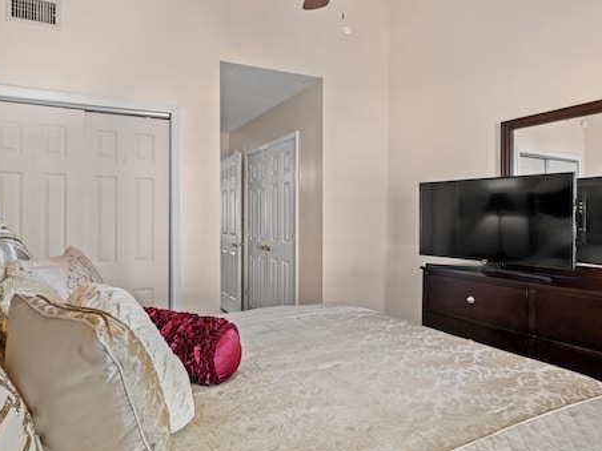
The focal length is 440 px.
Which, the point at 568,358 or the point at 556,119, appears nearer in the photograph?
the point at 568,358

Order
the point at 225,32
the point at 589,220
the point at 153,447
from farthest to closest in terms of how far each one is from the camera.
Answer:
the point at 225,32, the point at 589,220, the point at 153,447

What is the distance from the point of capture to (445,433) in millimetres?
984

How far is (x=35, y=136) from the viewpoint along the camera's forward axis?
2707 mm

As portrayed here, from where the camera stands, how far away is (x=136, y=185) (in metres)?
3.05

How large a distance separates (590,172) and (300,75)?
2109mm

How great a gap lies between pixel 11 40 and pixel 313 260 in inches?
107

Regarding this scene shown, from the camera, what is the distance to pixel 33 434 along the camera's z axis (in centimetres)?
58

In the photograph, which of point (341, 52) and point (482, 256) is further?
point (341, 52)

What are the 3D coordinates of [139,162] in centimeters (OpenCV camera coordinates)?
(-117, -45, 306)

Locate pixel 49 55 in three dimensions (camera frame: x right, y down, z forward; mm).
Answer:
(-1625, -1103, 2683)

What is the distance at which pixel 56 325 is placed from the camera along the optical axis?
25.6 inches

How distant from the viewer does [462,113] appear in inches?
131

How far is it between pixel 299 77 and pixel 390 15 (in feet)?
3.48

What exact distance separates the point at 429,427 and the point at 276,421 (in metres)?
0.34

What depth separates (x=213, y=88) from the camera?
323 centimetres

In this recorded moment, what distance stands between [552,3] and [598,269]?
162 cm

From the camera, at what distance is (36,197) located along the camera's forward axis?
2.72 metres

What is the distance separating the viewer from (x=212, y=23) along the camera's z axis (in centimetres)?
320

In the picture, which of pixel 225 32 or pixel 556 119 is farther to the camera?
pixel 225 32

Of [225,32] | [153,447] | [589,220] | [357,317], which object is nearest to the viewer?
[153,447]

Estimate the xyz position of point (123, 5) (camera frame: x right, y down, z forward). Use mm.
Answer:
(-1225, -1512, 2892)

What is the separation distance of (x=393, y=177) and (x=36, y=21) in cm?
293
